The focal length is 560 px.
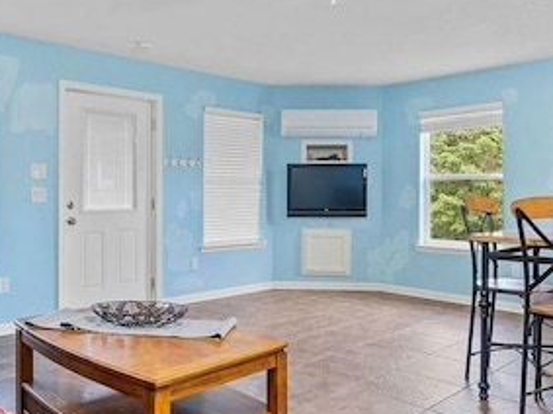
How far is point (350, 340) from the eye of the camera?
4253 mm

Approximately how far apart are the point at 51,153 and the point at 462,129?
13.0ft

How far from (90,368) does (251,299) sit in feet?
12.3

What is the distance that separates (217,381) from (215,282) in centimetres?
379

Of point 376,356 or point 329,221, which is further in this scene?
point 329,221

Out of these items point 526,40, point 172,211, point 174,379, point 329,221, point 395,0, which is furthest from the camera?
point 329,221

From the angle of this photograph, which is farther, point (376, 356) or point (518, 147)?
point (518, 147)

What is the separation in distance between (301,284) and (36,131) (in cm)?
337

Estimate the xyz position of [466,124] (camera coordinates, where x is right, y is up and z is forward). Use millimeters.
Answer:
(1881, 845, 5781)

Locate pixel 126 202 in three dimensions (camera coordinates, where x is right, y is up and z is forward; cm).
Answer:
(-140, 5, 510)

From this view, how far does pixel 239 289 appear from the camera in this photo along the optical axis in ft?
20.0

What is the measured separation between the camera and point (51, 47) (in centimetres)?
443

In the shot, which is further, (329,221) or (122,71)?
(329,221)

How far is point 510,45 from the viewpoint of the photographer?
15.5 feet

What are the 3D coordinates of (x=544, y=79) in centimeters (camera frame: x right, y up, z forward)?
(238, 116, 519)

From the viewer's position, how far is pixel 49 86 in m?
4.43

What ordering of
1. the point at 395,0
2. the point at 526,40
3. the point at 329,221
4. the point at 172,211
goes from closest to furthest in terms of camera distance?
the point at 395,0 < the point at 526,40 < the point at 172,211 < the point at 329,221

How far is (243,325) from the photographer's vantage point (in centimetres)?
462

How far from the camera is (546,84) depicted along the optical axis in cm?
518

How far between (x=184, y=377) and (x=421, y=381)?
73.4 inches

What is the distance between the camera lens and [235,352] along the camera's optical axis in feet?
7.15

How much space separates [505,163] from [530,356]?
2091 mm

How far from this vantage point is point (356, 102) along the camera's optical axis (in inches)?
250
